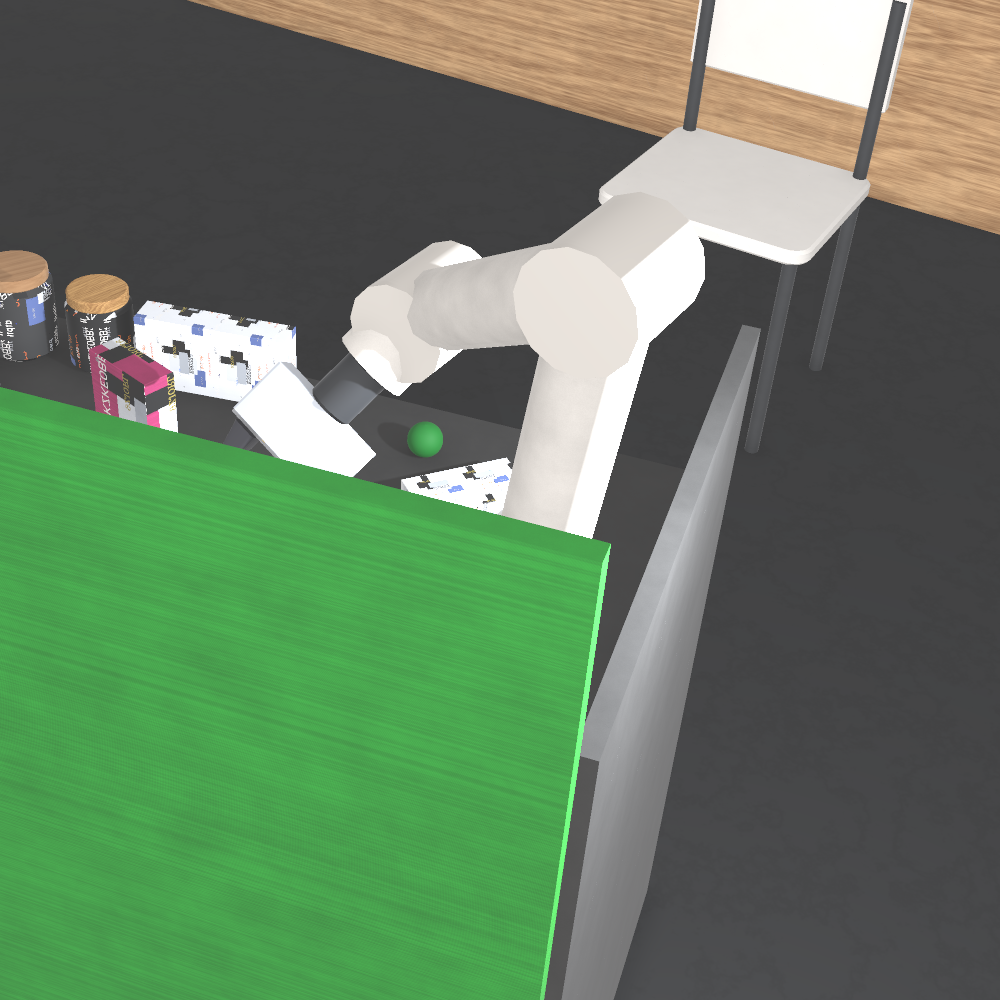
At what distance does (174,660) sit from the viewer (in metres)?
1.073

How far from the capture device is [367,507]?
93.2 cm

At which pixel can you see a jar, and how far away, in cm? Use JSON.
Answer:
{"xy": [97, 315], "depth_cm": 172.4}

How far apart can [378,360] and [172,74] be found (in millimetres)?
3409

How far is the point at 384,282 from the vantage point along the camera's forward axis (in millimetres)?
1262

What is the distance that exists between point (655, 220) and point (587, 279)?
75mm

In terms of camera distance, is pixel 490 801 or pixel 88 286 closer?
pixel 490 801

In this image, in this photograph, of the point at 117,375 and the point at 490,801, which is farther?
the point at 117,375

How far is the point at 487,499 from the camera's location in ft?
5.179

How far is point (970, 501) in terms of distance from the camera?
2968 mm

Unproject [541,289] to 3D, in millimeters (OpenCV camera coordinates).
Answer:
(27, -137, 971)

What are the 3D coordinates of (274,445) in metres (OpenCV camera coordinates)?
(-0.199, -0.048, 1.320)

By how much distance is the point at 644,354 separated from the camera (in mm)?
1026

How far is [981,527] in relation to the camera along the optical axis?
2.903 metres

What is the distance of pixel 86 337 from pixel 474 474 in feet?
1.629

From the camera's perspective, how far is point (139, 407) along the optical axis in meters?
1.488

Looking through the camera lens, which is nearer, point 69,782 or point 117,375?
point 69,782

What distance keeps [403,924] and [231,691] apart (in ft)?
0.804
